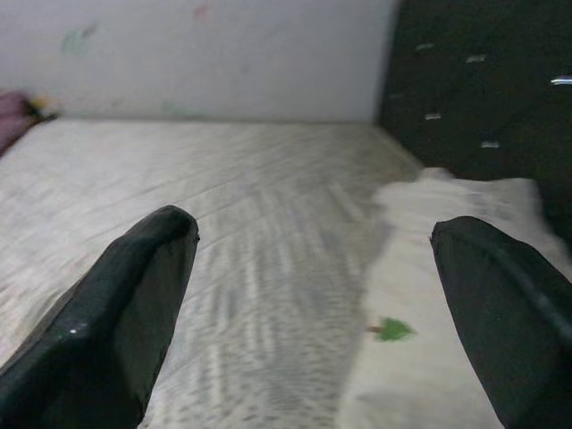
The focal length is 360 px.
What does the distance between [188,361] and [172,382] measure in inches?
1.41

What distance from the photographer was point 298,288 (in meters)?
0.667

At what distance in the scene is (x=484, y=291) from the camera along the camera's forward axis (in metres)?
0.079

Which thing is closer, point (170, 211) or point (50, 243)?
point (170, 211)

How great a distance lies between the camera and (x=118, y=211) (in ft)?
2.786

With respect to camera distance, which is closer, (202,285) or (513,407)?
(513,407)

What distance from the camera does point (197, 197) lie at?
0.923 metres

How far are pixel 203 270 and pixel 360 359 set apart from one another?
0.352 meters

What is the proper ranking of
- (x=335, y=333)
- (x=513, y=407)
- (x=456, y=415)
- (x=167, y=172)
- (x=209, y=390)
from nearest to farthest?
(x=513, y=407) → (x=456, y=415) → (x=209, y=390) → (x=335, y=333) → (x=167, y=172)

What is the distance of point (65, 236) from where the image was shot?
762 millimetres

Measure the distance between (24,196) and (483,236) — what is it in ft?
3.456

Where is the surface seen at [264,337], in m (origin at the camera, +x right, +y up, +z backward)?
(-0.031, -0.197, -0.570)

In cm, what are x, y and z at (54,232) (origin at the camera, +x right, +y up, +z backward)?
(-48.7, -4.4, -76.9)

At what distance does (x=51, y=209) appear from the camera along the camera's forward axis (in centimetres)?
84.3

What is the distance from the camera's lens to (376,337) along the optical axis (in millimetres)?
464

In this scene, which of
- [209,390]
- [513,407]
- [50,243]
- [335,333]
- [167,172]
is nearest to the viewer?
[513,407]

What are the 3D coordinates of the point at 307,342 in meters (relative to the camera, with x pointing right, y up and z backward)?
(0.035, -0.204, -0.566)

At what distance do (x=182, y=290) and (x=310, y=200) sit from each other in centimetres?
84.9

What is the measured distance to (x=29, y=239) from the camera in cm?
74.8

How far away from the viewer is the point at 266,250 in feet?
2.481

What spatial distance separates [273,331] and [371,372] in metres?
0.190

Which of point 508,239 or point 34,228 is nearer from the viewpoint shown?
point 508,239

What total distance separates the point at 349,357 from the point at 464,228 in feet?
1.671
